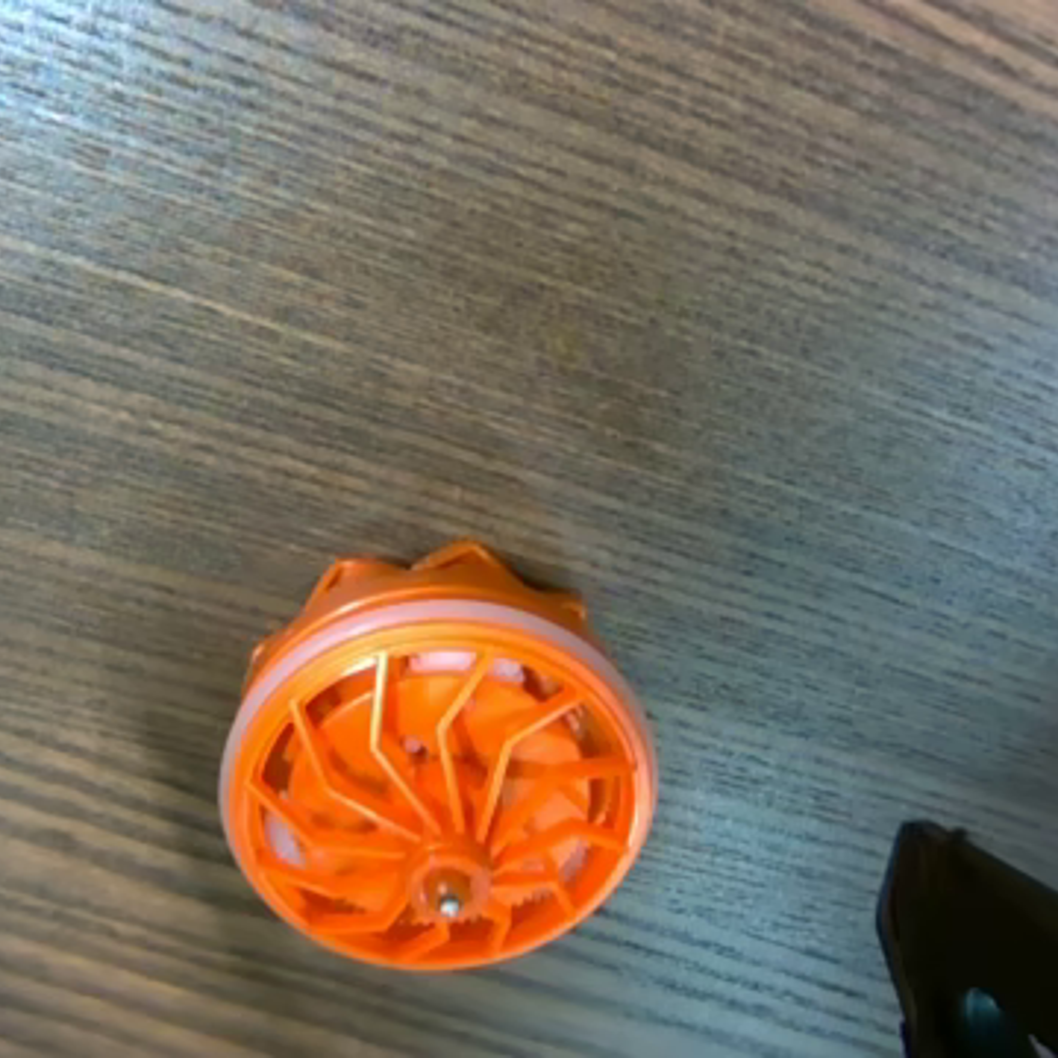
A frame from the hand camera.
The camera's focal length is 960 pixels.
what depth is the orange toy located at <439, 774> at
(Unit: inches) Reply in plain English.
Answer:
From the lens, the orange toy located at <439, 774> is about 4.2 in away.
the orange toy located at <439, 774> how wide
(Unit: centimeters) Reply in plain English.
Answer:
Side to side, the width of the orange toy located at <439, 774> is about 4.9 cm.
